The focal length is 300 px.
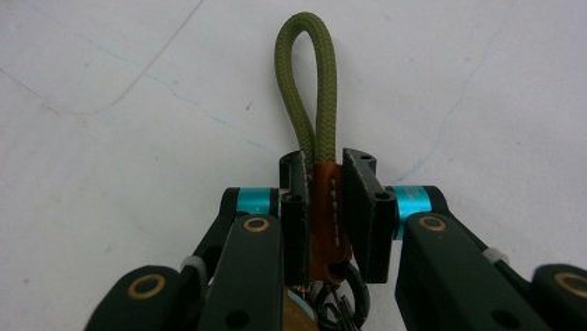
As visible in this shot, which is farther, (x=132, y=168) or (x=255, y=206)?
(x=132, y=168)

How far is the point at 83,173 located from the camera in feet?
0.45

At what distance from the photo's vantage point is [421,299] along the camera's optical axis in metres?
0.06

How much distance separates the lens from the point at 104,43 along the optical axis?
5.99 inches

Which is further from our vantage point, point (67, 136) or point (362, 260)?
point (67, 136)

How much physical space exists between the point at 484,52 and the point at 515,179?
0.06 metres

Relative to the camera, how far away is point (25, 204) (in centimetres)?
13.6

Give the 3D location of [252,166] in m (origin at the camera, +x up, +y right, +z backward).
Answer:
(-0.001, -0.017, -0.129)

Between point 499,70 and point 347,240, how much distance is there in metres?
0.10

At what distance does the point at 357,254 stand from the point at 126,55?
0.14 meters

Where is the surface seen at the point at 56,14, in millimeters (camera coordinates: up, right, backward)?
(80, -126, -160)

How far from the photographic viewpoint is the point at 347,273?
88 mm

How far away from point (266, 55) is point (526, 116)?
0.370 ft

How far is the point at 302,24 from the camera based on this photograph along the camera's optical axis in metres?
0.11

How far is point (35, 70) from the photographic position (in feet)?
0.50

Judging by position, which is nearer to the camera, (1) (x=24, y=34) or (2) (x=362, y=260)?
(2) (x=362, y=260)

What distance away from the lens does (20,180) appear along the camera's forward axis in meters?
0.14
